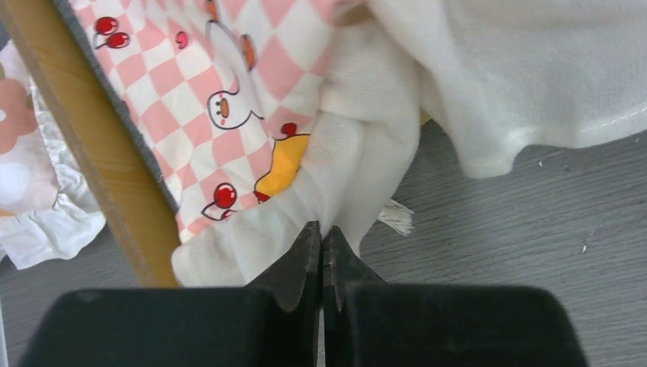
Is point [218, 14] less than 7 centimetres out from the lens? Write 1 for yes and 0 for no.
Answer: 0
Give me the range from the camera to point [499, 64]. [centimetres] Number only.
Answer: 12.3
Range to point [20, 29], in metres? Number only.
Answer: 0.223
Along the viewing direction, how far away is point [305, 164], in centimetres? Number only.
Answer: 14.9
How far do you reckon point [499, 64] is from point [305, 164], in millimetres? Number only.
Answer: 80
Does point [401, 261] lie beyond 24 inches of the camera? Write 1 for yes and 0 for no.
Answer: 0
